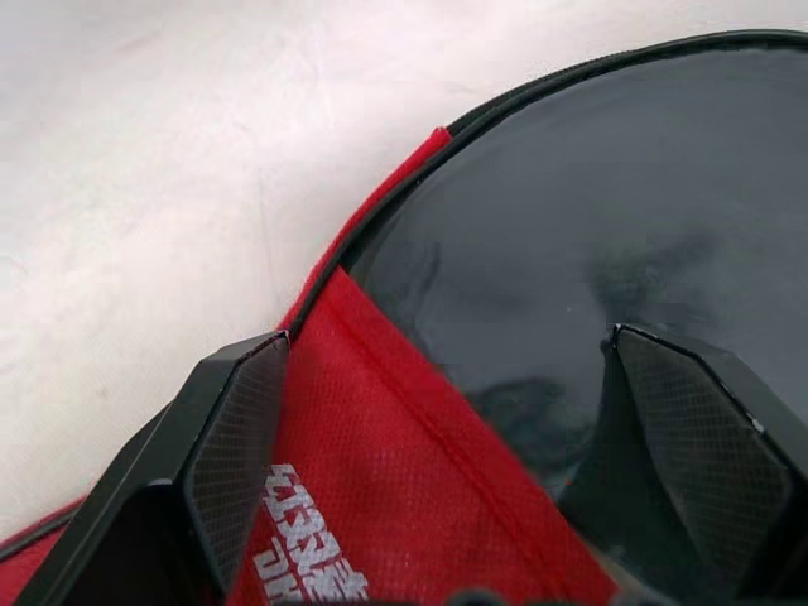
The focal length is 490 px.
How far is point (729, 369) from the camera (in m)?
0.073
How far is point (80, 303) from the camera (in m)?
0.137
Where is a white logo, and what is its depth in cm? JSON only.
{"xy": [318, 575], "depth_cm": 8.3}
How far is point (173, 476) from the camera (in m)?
0.058
